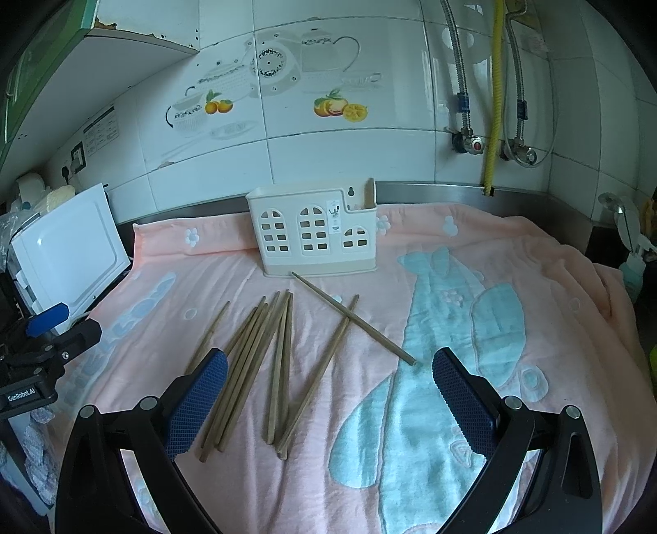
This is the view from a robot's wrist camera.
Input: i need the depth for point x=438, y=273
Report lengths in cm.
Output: 39.1 cm.
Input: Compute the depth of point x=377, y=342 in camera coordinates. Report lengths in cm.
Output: Its depth is about 28.6 cm.
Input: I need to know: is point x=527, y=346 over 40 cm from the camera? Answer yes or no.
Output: No.
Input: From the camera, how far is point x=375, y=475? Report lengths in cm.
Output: It's about 16.0 cm away.
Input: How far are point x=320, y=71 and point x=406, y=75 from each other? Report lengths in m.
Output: Estimated: 0.160 m.
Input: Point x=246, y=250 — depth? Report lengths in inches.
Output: Roughly 20.2 in from the viewpoint.
